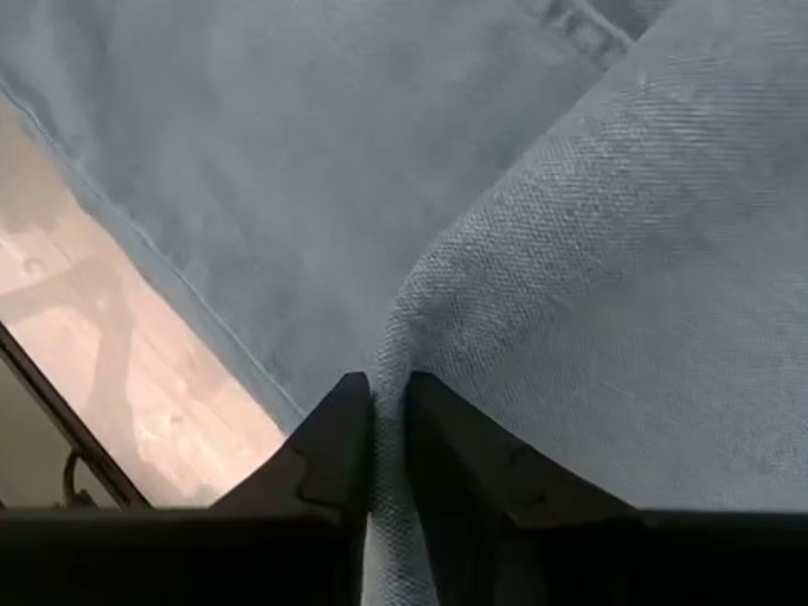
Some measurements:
Relative to the end effector, the cloth at column 199, row 93 falls on the left.
In my own camera frame, to point at the cloth at column 199, row 93 I have to go up.
Along the camera's viewing axis, the cloth at column 199, row 93 is 10.5 inches out.
